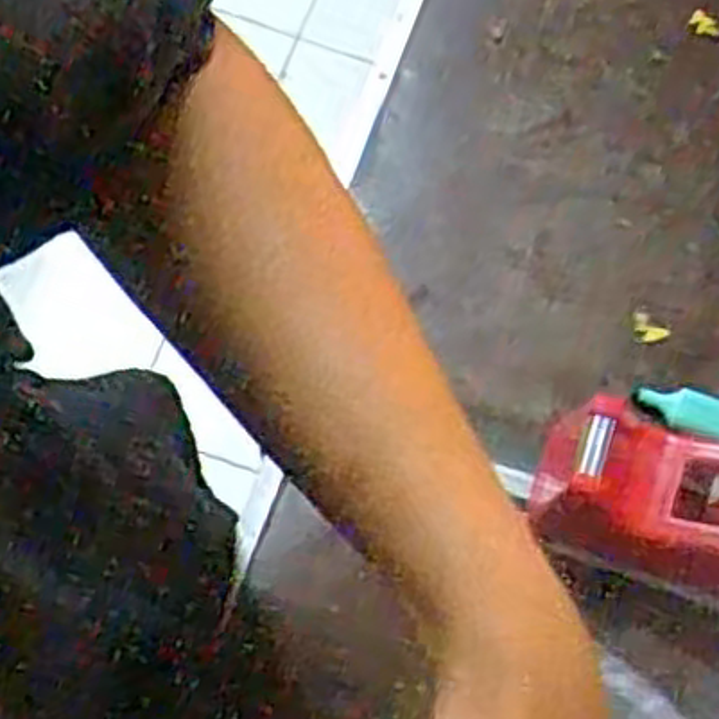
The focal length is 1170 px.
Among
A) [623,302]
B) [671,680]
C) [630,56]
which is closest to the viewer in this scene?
[671,680]

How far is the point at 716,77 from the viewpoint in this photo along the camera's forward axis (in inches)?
29.07

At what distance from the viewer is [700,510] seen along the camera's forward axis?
0.569m

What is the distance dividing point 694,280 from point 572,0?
20.7 cm

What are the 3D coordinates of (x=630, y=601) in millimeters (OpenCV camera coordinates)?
(145, 129, 617)

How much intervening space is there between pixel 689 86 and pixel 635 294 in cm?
15.3

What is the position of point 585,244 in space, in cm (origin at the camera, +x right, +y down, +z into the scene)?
(13.2, -6.7, 68.1)

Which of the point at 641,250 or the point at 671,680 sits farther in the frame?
the point at 641,250

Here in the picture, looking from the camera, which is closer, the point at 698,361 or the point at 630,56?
the point at 698,361

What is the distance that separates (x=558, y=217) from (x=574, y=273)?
38mm

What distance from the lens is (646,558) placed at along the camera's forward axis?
1.945ft

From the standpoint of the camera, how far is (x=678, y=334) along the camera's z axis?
666 mm

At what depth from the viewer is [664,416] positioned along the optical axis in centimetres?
64.3

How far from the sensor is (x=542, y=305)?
0.672 meters

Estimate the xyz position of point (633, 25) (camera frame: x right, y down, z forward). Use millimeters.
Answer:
(176, -212, 749)

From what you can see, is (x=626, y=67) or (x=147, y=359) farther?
(x=626, y=67)

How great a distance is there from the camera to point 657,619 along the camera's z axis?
614 millimetres

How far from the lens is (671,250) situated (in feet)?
2.234

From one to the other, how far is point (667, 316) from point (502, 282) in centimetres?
9.7

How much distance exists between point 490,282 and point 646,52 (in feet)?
0.648

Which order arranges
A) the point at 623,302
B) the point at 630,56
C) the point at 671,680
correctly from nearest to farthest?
the point at 671,680 → the point at 623,302 → the point at 630,56

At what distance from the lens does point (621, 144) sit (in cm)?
72.3

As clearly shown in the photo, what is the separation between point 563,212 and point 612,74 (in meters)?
0.105
